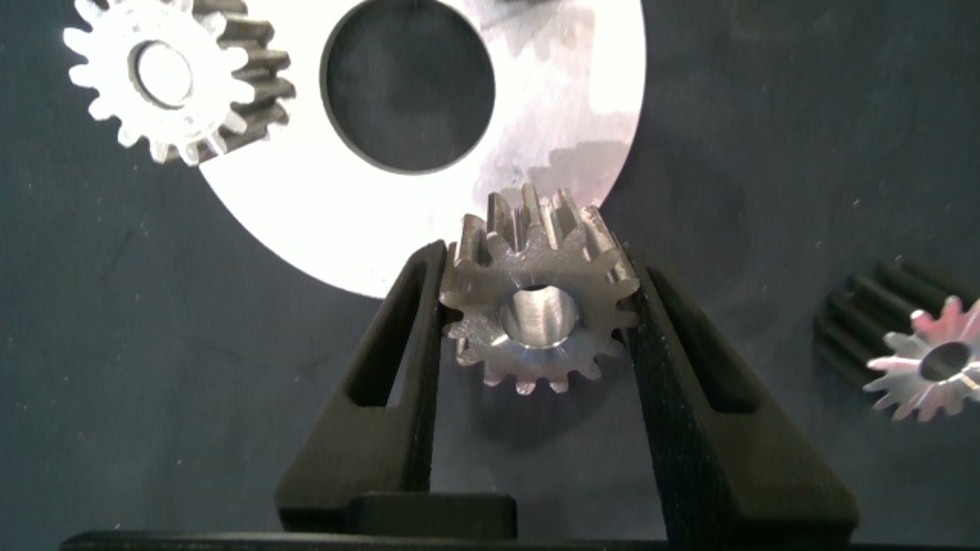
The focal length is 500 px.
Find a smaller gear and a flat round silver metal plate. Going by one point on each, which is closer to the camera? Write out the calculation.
Smaller gear: pixel (539, 306), depth ~ 11.3 cm
Flat round silver metal plate: pixel (582, 106), depth ~ 14.9 cm
Depths: 11.3 < 14.9
Closer: smaller gear
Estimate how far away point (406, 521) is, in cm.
5.9
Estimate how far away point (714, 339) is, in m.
0.090
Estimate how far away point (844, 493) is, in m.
0.064
